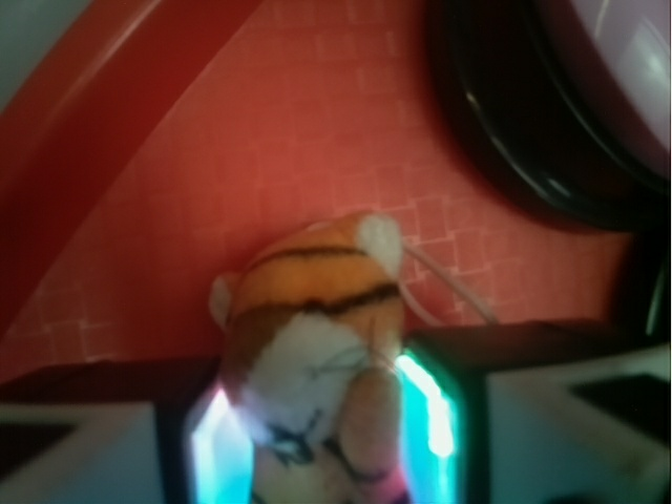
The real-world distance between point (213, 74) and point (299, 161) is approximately 2.4 cm.
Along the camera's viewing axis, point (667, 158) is 4.9 cm out.
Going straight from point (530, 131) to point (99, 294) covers 8.7 cm.
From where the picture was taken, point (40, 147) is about 4.8 cm away.
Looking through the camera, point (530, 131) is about 6.1 cm away.
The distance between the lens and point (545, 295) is 7.6 cm.
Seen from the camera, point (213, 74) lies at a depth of 6.7 cm.
